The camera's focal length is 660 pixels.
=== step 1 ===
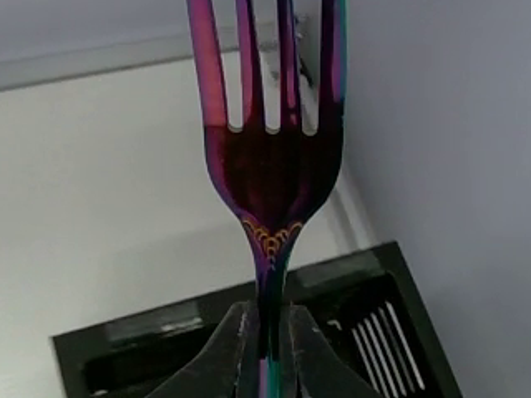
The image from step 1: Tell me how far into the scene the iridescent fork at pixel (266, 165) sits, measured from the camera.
Approximately 12.9cm.
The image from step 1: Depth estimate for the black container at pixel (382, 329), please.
Approximately 36.9cm.
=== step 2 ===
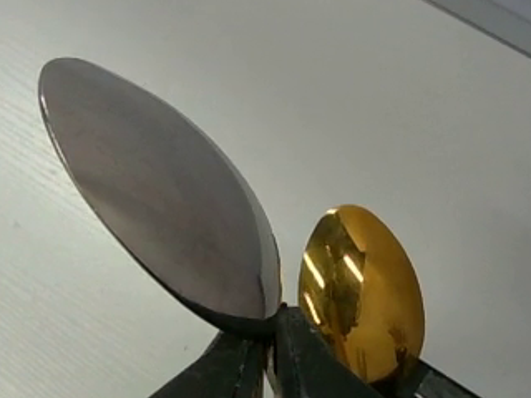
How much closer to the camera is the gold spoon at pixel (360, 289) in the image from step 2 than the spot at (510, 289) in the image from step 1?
19.6cm.
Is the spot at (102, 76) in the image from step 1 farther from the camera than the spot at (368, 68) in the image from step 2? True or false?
True.
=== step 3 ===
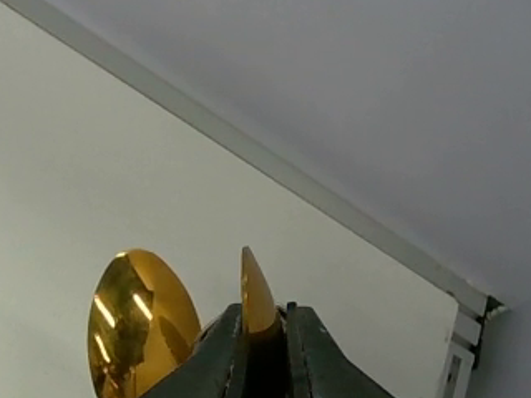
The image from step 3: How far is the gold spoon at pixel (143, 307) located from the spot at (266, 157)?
Approximately 29.7cm.
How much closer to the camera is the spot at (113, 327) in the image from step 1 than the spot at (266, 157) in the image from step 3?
19.6cm.
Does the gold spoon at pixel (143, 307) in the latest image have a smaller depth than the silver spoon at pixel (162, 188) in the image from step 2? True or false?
False.
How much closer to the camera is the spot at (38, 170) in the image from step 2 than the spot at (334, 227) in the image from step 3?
9.6cm.
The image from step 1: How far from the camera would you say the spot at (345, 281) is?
Approximately 34.3cm.
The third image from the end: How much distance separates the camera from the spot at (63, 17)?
Approximately 49.6cm.
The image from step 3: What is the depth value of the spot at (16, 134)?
Approximately 42.1cm.
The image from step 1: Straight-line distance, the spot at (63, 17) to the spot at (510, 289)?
Approximately 37.2cm.
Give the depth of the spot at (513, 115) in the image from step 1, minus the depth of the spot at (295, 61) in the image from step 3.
-7.6cm.
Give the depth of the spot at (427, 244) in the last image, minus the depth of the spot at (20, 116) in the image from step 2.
11.6cm.
